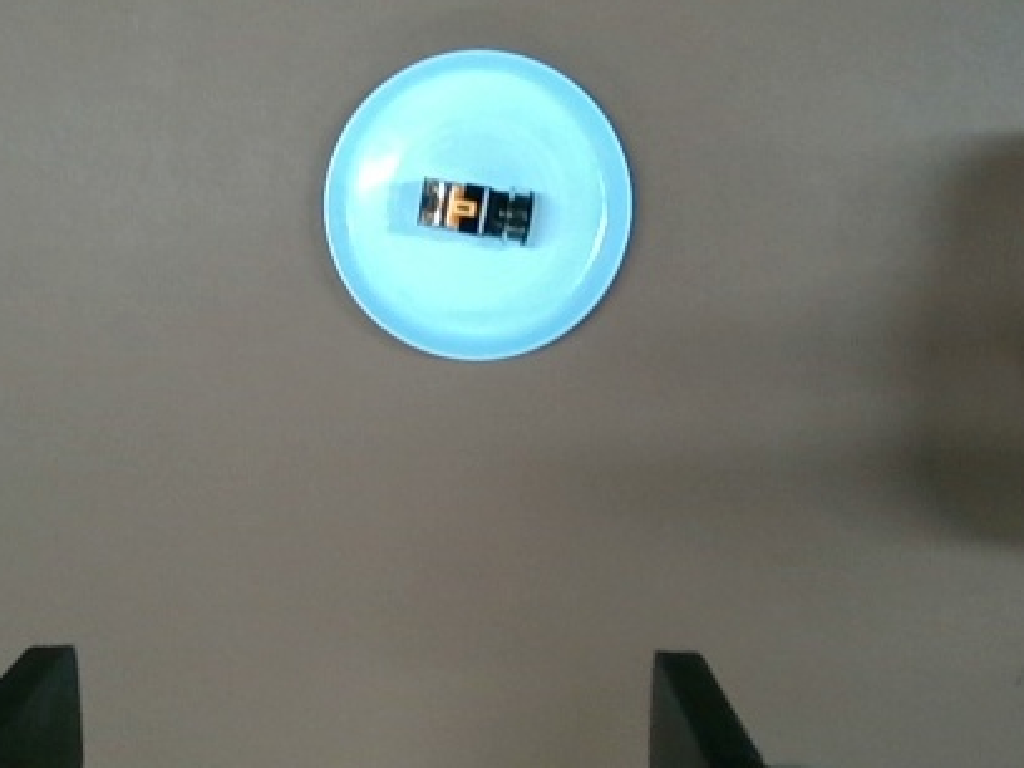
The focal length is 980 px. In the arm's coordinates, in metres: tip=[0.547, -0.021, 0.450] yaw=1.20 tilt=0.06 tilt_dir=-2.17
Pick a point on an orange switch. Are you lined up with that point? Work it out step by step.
Orange switch: at (473, 212)
Going straight down, the gripper lands at: (455, 381)
Gap right in the image ≈ 0.013 m
Gap up in the image ≈ 0.105 m
Image right, in the arm's axes = (cos(yaw), sin(yaw)) = (cos(1.20), sin(1.20)) = (0.362, 0.932)
Image up, in the arm's axes = (-sin(yaw), cos(yaw)) = (-0.932, 0.362)
Move = gap right × image right + gap up × image up = 0.013 × (0.362, 0.932) + 0.105 × (-0.932, 0.362) = (-0.093, 0.050) m
New position = tip + move = (0.547, -0.021) + (-0.093, 0.050) = (0.454, 0.029) m
Length of the move = √((-0.093)² + 0.050²) = 0.106 m
Lined up (within 0.02 m)? 0.106 ≥ 0.02, so no
